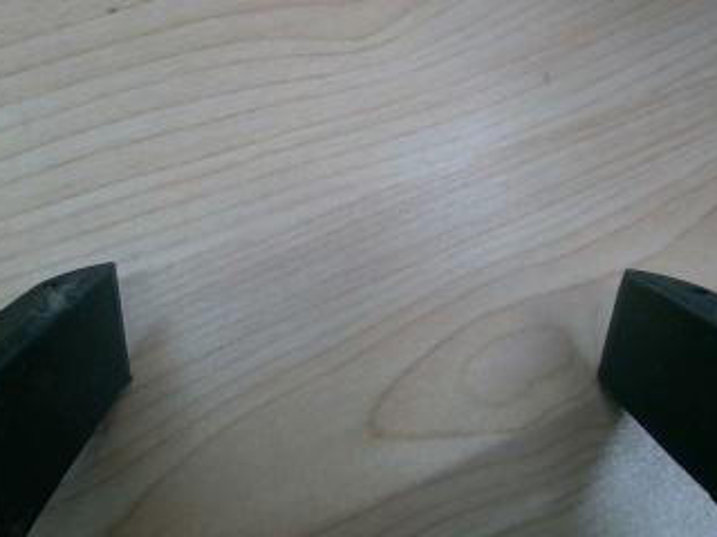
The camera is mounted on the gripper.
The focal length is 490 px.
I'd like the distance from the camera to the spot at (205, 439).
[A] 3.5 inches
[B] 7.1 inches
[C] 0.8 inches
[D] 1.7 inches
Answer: [A]
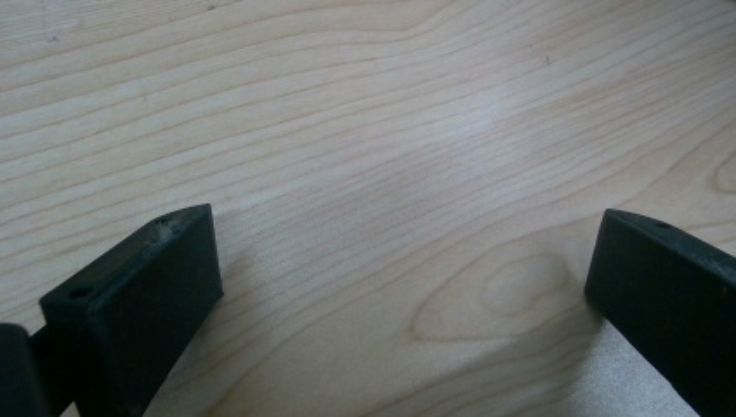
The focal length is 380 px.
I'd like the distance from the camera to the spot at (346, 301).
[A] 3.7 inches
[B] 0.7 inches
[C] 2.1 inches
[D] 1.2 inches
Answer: [A]
